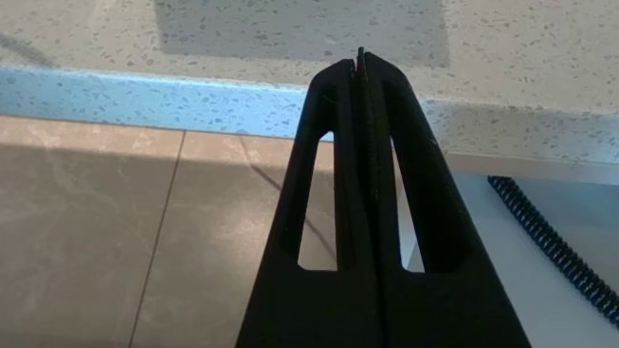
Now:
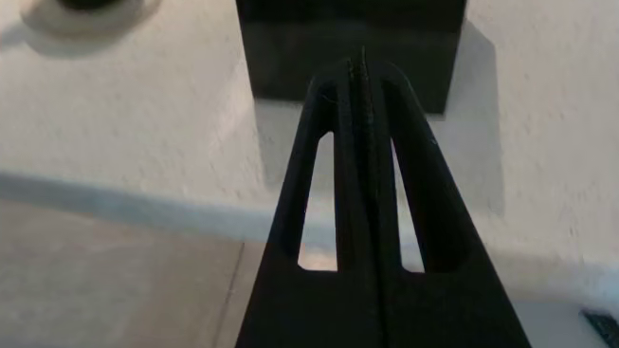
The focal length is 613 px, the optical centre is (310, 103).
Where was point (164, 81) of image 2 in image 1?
out of view
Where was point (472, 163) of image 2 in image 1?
[410, 17]
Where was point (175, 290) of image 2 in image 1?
[94, 257]
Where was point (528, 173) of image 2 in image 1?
[474, 26]
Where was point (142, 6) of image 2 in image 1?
out of view
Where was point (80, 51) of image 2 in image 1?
out of view
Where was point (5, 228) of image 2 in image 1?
out of view
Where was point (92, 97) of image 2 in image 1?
out of view
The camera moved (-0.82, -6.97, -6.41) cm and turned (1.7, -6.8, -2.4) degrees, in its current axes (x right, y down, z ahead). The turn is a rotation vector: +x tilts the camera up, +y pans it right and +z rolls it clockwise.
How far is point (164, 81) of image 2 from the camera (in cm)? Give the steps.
Same point in image 1: out of view, so can't triangulate
Depth by eye ≈ 44.3 cm
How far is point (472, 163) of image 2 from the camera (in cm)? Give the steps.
Same point in image 1: (410, 17)
Lens distortion: small
Without the rotation = (410, 17) rotated by (-1.7, 6.8, 2.4) degrees = (489, 39)
Disparity in y = 39 − 163 = -124 px
Pixels from centre = 39 − 103 = -64 px
Depth = (focal length × move down − pixels from centre × move ahead) / disparity = (613 × (-6.97) − (-64) × (-6.41)) / (-124) = (-4272.61 − 410.24) / (-124) = -4682.85 / (-124) = 37.8 cm
